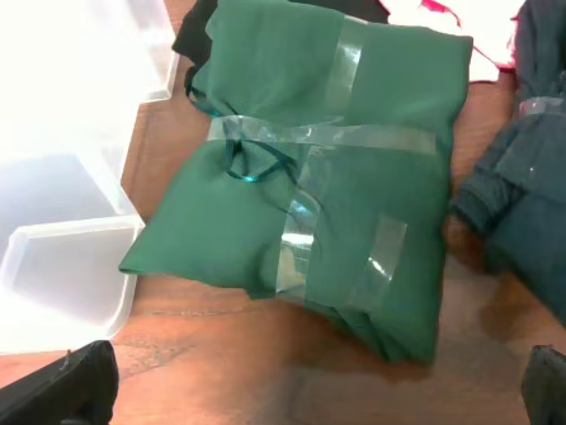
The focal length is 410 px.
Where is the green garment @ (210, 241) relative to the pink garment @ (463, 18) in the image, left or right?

left

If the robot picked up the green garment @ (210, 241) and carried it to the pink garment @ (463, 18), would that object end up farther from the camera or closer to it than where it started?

farther

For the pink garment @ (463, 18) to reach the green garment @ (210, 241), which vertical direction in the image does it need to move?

down

